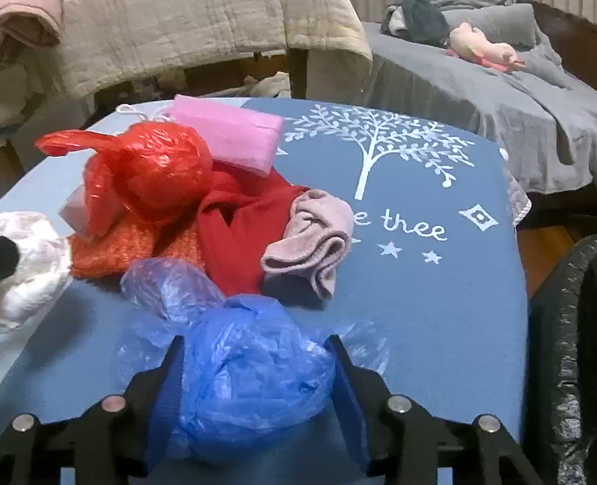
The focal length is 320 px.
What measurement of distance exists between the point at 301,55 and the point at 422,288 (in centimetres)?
65.1

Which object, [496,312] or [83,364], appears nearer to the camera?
[83,364]

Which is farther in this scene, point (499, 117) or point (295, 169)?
point (499, 117)

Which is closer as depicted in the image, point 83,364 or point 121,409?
point 121,409

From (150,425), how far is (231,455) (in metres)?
0.04

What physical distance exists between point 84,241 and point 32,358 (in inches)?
3.36

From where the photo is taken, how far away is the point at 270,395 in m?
0.10

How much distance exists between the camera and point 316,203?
17.7 centimetres

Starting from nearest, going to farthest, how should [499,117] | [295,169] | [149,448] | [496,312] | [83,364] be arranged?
[149,448], [83,364], [496,312], [295,169], [499,117]

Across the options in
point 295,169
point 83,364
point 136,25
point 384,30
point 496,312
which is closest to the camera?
point 83,364

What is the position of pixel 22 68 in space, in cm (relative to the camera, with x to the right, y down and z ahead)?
(-56.5, -39.7, 40.7)

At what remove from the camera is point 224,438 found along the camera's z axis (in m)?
0.09

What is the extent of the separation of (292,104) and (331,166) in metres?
0.16

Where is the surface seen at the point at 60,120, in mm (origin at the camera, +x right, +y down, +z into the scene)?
(-1278, -717, 1300)

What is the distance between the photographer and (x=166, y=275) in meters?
0.14

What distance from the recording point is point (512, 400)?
11.9cm

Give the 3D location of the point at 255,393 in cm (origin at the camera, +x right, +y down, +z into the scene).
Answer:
(-1.3, 5.0, 9.6)

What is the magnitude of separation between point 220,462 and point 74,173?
0.35m

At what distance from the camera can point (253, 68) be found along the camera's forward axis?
209.3 cm

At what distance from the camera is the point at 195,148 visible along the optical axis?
0.15 metres

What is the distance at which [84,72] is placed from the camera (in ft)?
1.67

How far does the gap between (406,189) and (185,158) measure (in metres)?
0.17

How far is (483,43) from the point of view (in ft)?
2.74
